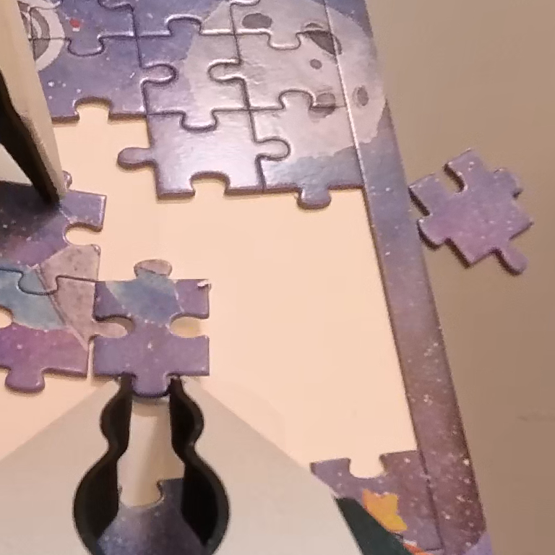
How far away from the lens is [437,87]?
0.738 ft

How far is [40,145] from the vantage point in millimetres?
153

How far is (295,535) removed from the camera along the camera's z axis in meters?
0.082

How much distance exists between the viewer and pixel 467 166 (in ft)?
0.699

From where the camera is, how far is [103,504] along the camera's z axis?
94mm

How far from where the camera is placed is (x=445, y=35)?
0.771ft
